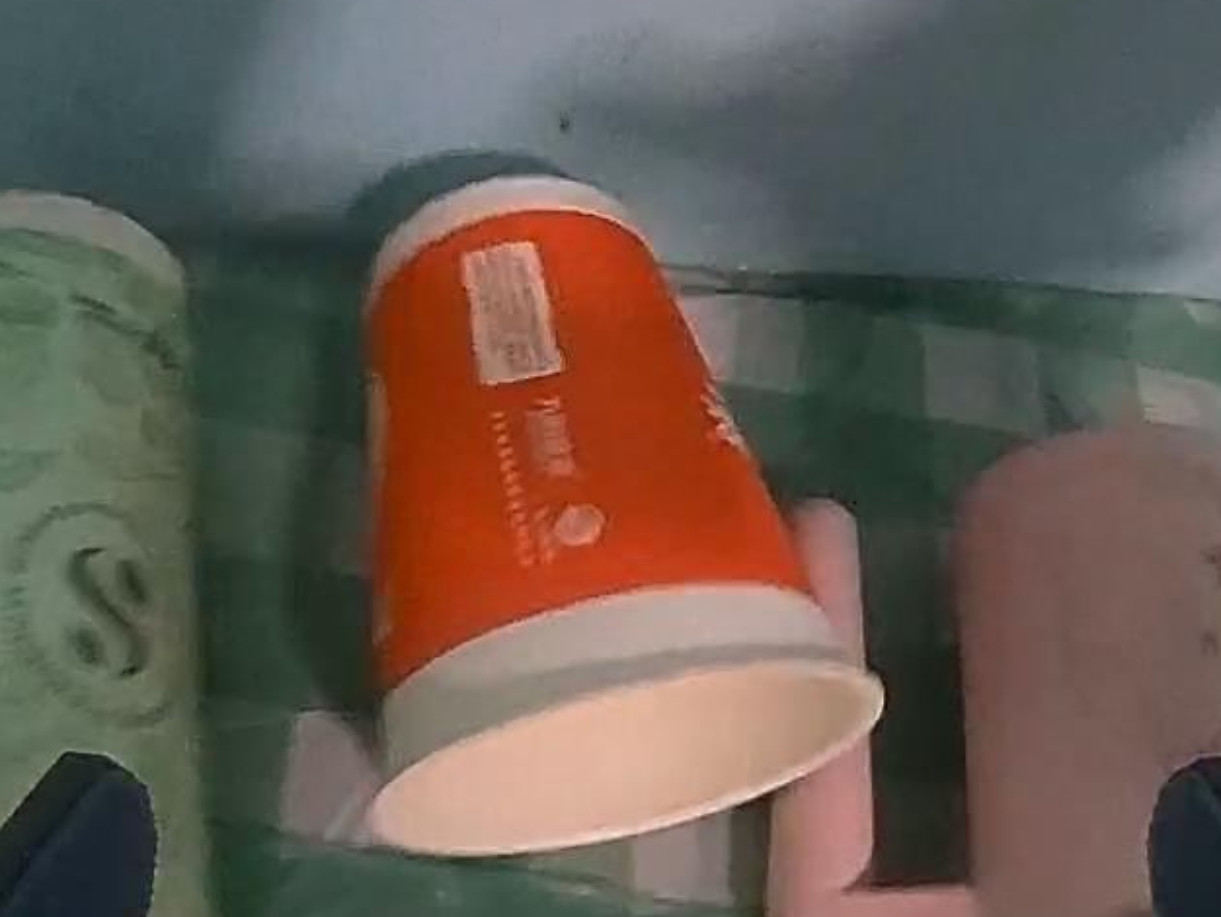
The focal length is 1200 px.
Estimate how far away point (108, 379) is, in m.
0.185
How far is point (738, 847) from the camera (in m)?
0.230
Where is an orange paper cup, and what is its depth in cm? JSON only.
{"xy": [605, 650], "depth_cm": 16.2}
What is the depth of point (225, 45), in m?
0.203
